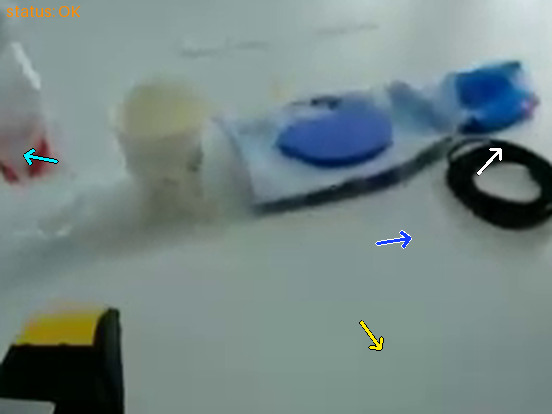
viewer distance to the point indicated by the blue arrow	12.6 in.
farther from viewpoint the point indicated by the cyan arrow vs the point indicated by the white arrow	The point indicated by the white arrow.
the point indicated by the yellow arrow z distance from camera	10.2 in.
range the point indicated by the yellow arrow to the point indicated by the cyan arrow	9.9 in.
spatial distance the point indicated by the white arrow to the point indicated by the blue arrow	5.8 in.
